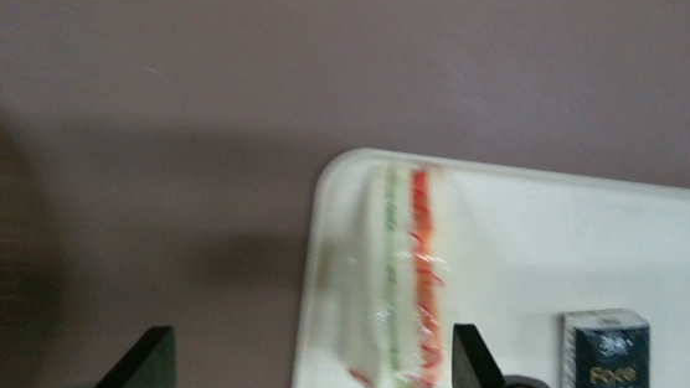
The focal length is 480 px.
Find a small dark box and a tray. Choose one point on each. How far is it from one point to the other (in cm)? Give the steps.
Small dark box: pixel (607, 362), depth ≈ 33.0 cm
Tray: pixel (675, 246), depth ≈ 35.3 cm
Offset across the image ≈ 9.7 cm
Depth offset = 35.3 − 33.0 = 2.3 cm
Distance = √(offset across the image² + depth offset²) = √(9.7² + 2.3²) = 10.0 cm
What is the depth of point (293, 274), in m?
0.337
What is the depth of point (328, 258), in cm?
33.5
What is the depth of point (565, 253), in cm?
34.7
